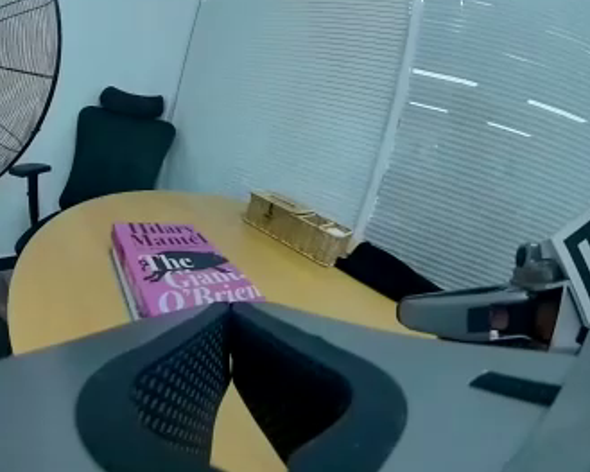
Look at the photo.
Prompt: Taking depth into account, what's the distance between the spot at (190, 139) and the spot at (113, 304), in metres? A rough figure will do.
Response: ~1.09 m

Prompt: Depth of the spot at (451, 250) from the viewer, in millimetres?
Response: ~930 mm

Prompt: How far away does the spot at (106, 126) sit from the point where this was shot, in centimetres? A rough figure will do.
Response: ~101 cm

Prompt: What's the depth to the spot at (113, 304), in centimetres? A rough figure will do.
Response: ~32 cm

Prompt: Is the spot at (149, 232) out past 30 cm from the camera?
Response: Yes

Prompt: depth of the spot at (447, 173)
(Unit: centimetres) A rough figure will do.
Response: ~88 cm

